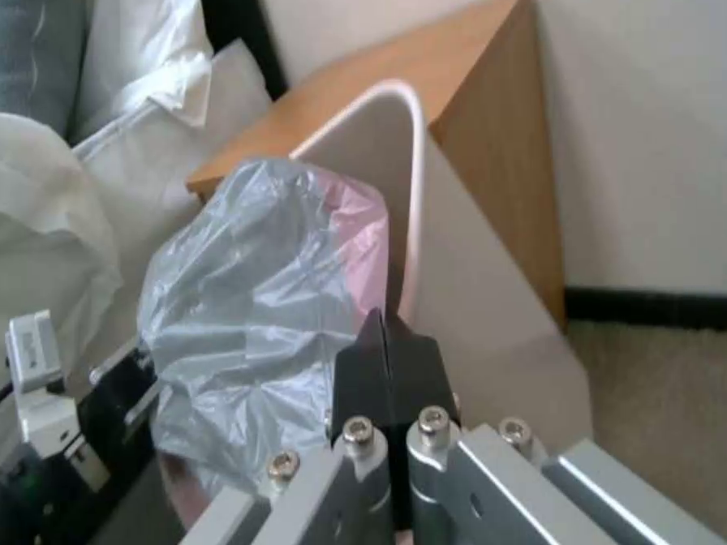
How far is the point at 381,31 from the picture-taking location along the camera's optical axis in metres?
0.653

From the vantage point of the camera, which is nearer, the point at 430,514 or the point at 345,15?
the point at 430,514

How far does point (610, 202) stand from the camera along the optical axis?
60.2 centimetres

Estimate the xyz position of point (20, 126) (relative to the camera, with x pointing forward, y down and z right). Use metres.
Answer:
(0.403, -0.114, -0.358)

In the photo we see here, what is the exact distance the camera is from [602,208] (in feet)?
2.005

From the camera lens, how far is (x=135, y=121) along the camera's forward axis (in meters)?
0.573

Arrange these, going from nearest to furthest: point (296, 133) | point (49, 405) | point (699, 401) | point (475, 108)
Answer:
1. point (49, 405)
2. point (475, 108)
3. point (296, 133)
4. point (699, 401)

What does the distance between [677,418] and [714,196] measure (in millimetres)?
240

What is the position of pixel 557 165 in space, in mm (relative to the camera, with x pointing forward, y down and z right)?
(614, -126, 301)

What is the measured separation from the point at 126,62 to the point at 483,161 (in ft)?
1.912

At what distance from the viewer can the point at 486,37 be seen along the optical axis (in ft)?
1.370

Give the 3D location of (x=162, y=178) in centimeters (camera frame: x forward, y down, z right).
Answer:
(58.6, -10.6, -30.2)

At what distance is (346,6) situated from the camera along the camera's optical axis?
26.16 inches

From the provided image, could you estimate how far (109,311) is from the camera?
0.513 meters

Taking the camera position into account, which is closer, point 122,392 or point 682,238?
point 122,392

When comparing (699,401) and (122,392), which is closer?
(122,392)

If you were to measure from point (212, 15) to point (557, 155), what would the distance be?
0.626m

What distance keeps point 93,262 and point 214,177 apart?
158mm

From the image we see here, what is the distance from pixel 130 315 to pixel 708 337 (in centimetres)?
87.4

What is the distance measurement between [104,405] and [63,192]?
257 millimetres

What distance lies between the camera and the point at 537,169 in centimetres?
55.2

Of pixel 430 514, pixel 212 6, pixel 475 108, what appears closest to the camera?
pixel 430 514

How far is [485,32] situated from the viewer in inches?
17.04
